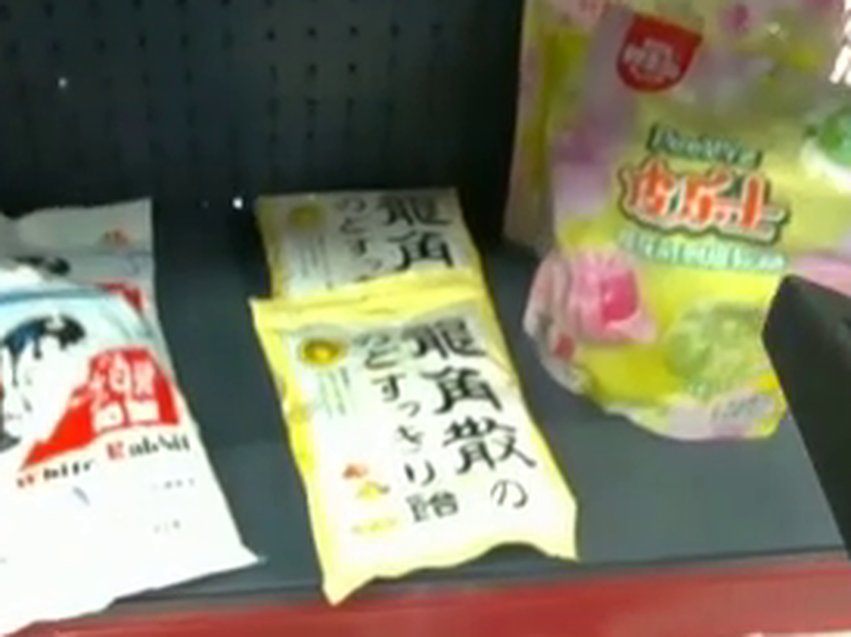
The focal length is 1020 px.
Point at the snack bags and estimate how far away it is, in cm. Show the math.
Position in the image: (402, 396)
Edge pixels: (296, 460), (522, 401)
Size in the image = √((522 - 296)² + (460 - 401)²) = 234 px
Physical size ≈ 11.3 cm
Depth = focal length × physical size / size in the image = 1020 × 11.3 / 234 = 49.3 cm
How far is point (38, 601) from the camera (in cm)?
40.2
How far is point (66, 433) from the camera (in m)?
0.439
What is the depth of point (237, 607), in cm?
42.6
